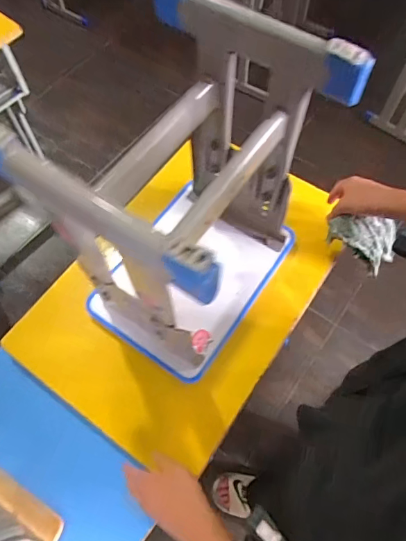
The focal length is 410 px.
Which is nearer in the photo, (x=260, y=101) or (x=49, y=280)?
(x=260, y=101)

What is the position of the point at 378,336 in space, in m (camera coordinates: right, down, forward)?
(0.607, 0.229, 1.417)

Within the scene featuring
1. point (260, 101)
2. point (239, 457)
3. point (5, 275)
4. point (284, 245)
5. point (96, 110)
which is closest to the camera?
point (260, 101)

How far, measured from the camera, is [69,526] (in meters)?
0.597

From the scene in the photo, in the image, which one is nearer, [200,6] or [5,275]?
[200,6]

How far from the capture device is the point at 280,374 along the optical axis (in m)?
1.340

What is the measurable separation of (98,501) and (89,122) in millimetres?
1556

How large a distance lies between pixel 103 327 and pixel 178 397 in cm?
16.7

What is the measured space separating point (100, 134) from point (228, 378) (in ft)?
4.852

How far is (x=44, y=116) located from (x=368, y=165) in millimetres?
1409

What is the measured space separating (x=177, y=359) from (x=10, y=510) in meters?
0.321

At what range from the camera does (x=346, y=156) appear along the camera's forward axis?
1718mm

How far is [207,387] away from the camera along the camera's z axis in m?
0.644

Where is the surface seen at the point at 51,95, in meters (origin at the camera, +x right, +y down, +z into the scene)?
(-0.623, -0.722, 1.674)

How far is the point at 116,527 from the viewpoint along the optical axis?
0.605m

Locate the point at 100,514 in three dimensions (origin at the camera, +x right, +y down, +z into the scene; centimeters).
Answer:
(-15.3, 36.4, 61.0)

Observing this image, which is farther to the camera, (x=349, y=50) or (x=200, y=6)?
(x=200, y=6)

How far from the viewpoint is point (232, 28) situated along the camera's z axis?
0.421m

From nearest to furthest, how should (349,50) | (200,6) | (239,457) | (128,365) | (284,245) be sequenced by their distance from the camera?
(349,50), (200,6), (128,365), (284,245), (239,457)

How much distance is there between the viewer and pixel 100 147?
5.399 ft

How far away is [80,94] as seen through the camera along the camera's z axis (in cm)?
168.6

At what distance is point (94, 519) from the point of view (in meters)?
0.605

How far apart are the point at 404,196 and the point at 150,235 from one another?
43.5 cm
